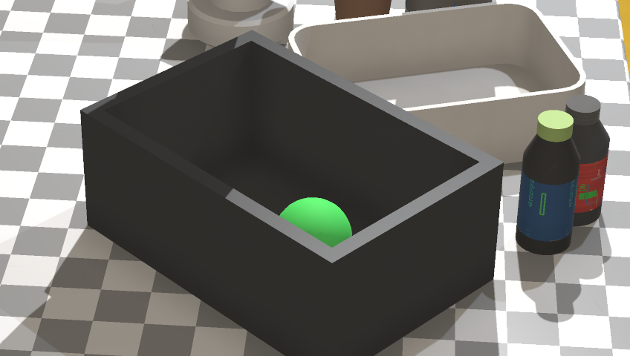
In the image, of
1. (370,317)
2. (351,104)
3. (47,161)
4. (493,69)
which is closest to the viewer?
(370,317)

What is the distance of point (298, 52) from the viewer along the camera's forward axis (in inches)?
70.02

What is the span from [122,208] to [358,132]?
0.214m

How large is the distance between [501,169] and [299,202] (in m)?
0.172

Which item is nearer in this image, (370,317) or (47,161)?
(370,317)

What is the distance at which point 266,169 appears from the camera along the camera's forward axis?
173.7 centimetres

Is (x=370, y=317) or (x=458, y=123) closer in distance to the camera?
(x=370, y=317)

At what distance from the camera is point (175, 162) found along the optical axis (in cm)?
153.3

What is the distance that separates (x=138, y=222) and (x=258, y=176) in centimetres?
16.5

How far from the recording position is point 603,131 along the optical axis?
1.643 meters

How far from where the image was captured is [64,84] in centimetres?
186.0

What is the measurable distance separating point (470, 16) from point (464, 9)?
1.1 centimetres

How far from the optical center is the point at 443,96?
1848 millimetres

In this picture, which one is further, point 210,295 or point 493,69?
point 493,69

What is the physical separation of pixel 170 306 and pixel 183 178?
11.7cm

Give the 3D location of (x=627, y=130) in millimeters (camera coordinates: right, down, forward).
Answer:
(300, -46, 1809)

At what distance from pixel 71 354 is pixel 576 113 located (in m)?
0.477

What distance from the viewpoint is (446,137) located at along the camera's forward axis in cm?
157.1

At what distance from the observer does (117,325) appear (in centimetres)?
154.8

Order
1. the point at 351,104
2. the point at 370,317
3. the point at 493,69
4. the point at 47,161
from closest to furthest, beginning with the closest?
the point at 370,317
the point at 351,104
the point at 47,161
the point at 493,69

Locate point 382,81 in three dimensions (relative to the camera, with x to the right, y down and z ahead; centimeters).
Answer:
(6.7, -9.6, 187.1)

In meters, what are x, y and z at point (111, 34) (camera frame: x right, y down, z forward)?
(-0.210, -0.148, 1.944)

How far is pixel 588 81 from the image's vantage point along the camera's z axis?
1882 mm
